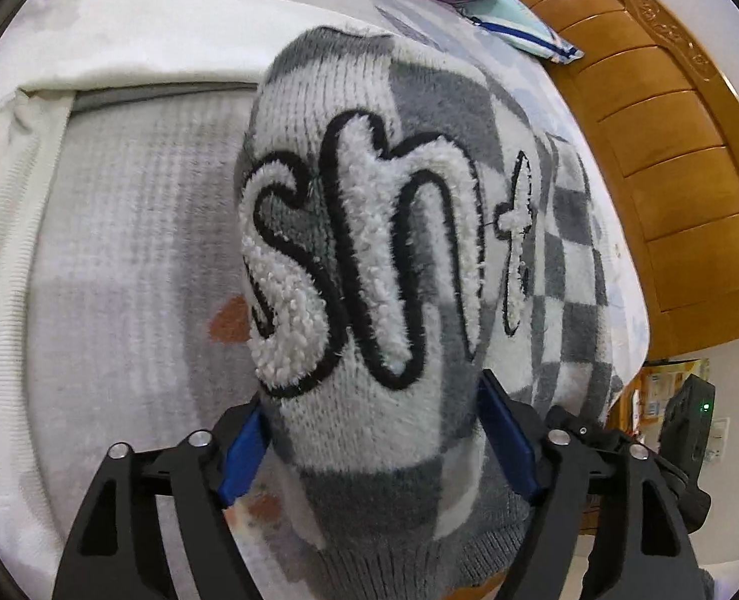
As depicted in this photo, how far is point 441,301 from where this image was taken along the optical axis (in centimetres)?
7.7

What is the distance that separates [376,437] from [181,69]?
20.1 cm

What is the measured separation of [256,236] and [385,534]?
10.2cm

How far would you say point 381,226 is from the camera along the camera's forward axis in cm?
6.9

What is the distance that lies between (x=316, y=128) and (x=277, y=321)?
49mm

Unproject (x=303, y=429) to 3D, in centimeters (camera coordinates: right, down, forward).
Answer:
(-1.8, 3.6, 7.9)

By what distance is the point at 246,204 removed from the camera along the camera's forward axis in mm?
75

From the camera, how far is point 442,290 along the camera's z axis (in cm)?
7.6

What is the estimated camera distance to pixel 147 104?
0.12 m

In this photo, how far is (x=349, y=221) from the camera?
68 mm

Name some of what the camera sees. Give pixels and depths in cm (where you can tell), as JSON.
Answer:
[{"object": "wooden headboard", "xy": [679, 150]}, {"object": "grey-and-white checkered knit sweater", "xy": [379, 255], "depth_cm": 7.0}, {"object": "white garment", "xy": [18, 225]}]

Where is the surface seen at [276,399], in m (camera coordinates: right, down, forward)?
(-0.026, 0.028, 0.081)

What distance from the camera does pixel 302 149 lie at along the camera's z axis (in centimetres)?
6.7

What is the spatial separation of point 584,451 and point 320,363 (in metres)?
0.07

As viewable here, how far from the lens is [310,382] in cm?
7.6
